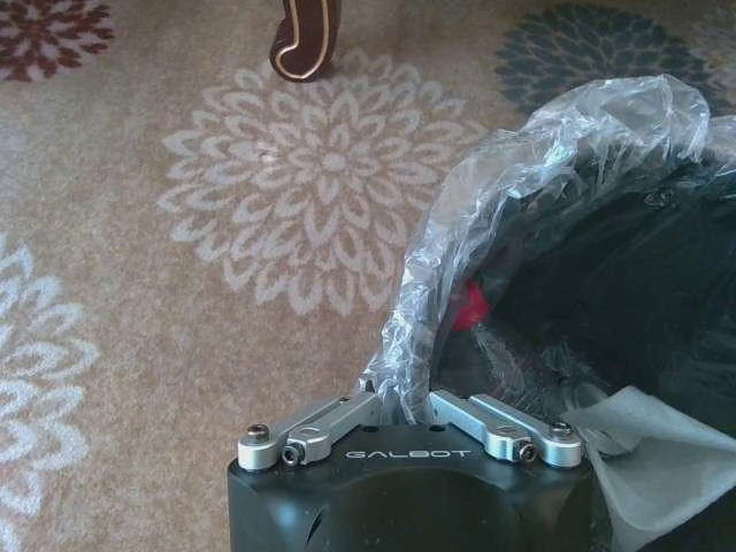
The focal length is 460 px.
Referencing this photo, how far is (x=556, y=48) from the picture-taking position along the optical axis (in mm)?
755

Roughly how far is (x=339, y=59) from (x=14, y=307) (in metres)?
0.556

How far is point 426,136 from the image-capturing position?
657 mm

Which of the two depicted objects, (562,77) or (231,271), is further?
(562,77)

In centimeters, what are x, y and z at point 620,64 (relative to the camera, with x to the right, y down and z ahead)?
(41.8, -36.5, 75.0)

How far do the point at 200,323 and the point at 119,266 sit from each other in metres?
0.127

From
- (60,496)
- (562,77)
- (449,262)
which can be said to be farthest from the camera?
(562,77)

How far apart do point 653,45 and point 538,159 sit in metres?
0.832

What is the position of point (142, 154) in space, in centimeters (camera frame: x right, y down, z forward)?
(-30.8, -17.3, 60.8)

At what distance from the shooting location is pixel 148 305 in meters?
0.523

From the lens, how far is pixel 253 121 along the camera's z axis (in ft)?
2.115

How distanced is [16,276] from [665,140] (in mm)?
635

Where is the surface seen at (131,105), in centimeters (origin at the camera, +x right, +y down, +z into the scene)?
(-33.9, -25.3, 64.1)

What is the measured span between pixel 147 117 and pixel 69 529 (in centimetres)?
51.1

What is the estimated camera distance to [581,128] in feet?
0.552

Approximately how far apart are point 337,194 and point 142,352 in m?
0.304

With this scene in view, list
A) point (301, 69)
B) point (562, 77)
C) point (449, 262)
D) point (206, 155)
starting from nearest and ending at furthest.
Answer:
point (449, 262)
point (206, 155)
point (301, 69)
point (562, 77)

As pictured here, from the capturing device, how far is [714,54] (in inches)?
30.55

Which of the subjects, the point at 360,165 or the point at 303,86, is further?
the point at 303,86

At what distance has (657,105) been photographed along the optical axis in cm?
17.5

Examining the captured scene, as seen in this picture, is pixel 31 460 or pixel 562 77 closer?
pixel 31 460

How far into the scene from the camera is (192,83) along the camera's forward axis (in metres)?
0.666

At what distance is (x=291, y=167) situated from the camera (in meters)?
0.617
